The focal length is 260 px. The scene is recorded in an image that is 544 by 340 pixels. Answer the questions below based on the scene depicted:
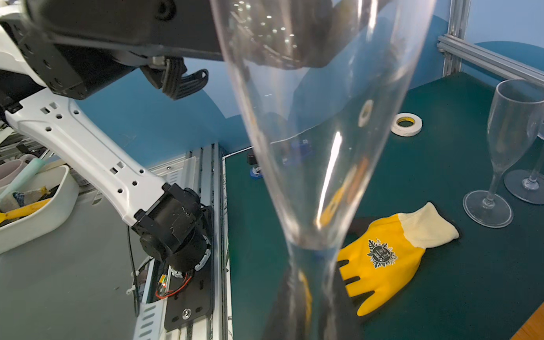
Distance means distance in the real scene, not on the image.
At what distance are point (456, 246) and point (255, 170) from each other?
410 millimetres

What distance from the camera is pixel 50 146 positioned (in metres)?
0.35

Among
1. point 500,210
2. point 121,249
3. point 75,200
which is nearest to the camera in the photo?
point 500,210

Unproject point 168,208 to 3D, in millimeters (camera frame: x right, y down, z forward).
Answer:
(-142, 46, 402)

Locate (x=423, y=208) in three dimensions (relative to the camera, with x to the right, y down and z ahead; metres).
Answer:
(0.252, 0.059, 0.421)

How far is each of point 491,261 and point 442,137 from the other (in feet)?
0.89

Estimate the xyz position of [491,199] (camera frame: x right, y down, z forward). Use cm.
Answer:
(35.8, 4.6, 40.0)

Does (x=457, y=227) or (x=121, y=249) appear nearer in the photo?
(x=457, y=227)

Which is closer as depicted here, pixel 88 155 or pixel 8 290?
pixel 88 155

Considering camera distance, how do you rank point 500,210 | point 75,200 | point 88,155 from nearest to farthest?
point 88,155 < point 500,210 < point 75,200

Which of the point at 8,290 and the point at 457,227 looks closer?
the point at 457,227

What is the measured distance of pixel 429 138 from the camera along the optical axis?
21.87 inches

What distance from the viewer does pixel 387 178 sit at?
517mm

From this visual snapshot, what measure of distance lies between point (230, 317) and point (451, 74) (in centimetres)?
79.0

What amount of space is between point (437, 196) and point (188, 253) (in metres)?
0.43

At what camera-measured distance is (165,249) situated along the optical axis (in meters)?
0.41

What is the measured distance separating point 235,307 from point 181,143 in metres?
0.44

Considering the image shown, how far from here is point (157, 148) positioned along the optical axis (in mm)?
737

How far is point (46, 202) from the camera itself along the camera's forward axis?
0.70 metres

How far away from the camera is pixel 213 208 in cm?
58.8

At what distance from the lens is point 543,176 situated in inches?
16.27

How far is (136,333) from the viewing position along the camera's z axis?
46.2 cm

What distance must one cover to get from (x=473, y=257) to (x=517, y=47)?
488 millimetres
